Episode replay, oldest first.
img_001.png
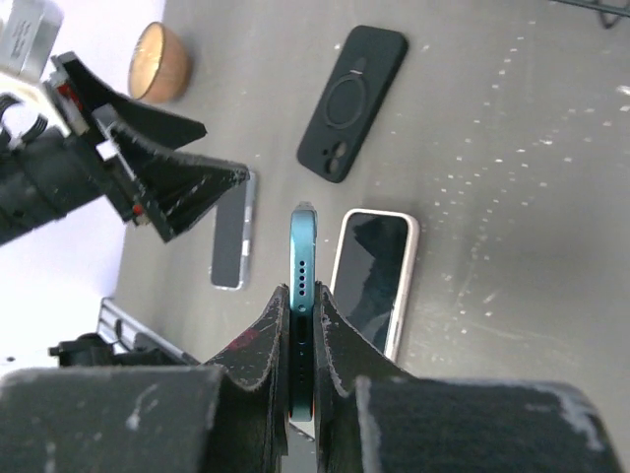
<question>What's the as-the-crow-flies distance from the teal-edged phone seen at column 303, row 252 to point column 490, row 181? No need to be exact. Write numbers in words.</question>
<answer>twenty-two centimetres</answer>
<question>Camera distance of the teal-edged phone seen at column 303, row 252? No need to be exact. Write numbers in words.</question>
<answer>eleven centimetres</answer>
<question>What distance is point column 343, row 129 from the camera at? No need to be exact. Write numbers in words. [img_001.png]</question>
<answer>thirty-eight centimetres</answer>
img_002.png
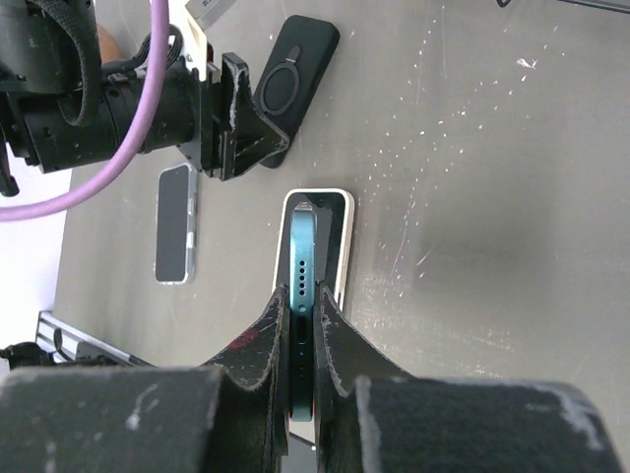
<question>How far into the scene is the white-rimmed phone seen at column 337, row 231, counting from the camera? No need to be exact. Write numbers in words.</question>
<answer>thirty-three centimetres</answer>
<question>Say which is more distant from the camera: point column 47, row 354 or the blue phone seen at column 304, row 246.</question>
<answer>point column 47, row 354</answer>
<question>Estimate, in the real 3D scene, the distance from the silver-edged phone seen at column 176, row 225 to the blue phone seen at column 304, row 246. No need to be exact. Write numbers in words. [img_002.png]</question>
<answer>forty centimetres</answer>
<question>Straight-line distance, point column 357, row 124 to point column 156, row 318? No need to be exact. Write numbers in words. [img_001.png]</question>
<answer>forty-seven centimetres</answer>
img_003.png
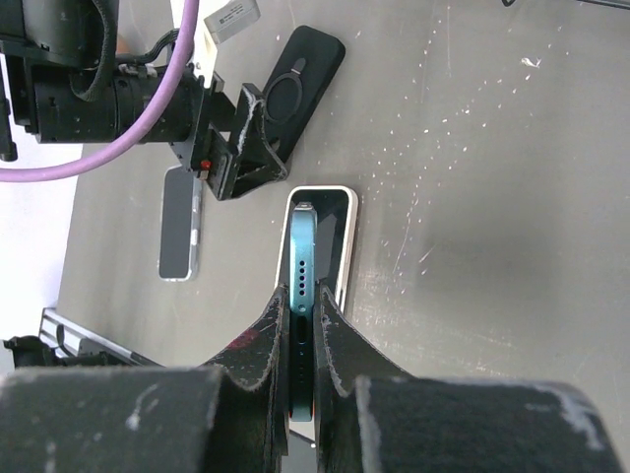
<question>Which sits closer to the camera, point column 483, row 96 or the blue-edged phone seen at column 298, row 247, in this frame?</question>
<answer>the blue-edged phone seen at column 298, row 247</answer>
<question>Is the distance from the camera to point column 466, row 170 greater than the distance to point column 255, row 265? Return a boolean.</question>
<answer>false</answer>
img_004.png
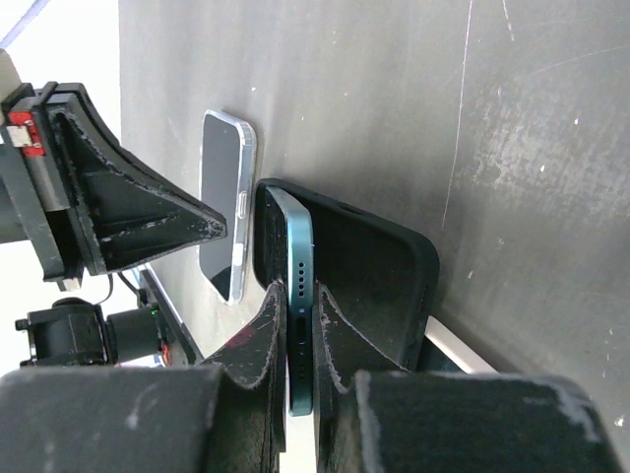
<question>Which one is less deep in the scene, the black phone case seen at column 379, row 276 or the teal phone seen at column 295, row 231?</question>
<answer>the teal phone</answer>
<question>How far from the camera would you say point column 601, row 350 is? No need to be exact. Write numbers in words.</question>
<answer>twelve centimetres</answer>
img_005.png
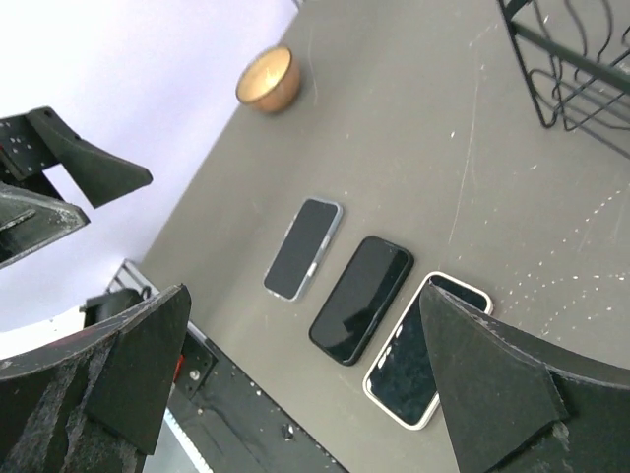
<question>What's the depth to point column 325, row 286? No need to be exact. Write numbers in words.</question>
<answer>fifty centimetres</answer>
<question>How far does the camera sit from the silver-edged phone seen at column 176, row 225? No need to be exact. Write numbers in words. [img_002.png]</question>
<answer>forty-eight centimetres</answer>
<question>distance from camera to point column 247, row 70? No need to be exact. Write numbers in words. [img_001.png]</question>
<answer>fifty-three centimetres</answer>
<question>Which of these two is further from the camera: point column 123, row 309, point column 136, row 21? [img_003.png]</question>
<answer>point column 136, row 21</answer>
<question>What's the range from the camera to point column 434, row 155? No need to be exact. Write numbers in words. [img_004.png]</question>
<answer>sixteen centimetres</answer>
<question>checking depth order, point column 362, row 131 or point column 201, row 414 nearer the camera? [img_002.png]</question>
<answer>point column 201, row 414</answer>
